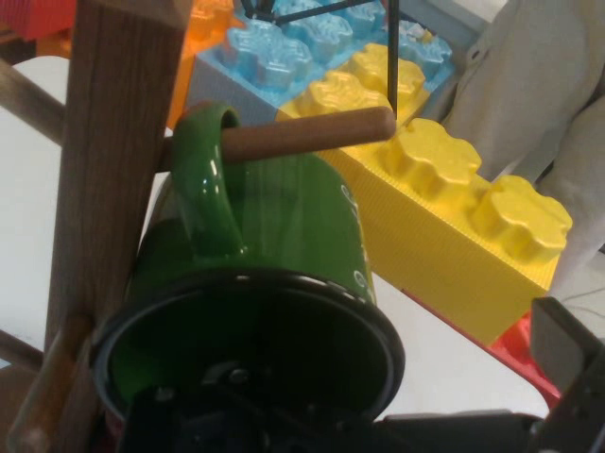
Estimate the distance between the camera and the spot at (540, 411). In centimeters, please. Answer in a sentence.
The estimated depth of the spot at (540, 411) from the camera is 48.3 cm.
Estimate the distance between the camera and the spot at (542, 80). In centimeters, please. Answer in a sentence.
The estimated depth of the spot at (542, 80) from the camera is 83.6 cm.
Estimate the distance between the camera and the wooden rack seen at (109, 142). In centimeters, please. Answer in a sentence.
The estimated depth of the wooden rack seen at (109, 142) from the camera is 14.5 cm.
Estimate the distance between the camera and the spot at (472, 298). In centimeters, please. Answer in a sentence.
The estimated depth of the spot at (472, 298) from the camera is 83.6 cm.
